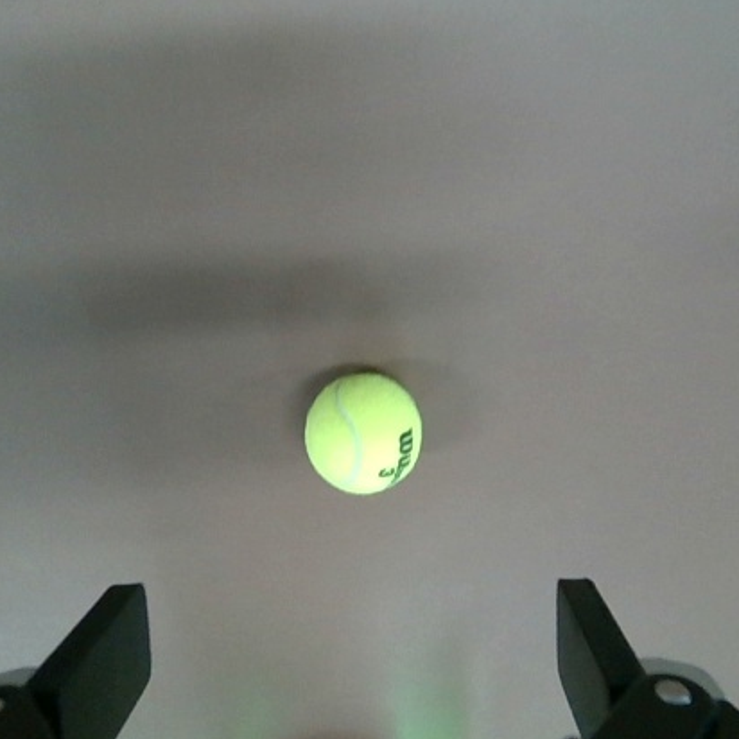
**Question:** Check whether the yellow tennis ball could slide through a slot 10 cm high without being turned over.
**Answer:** yes

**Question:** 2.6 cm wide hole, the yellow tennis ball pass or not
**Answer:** no

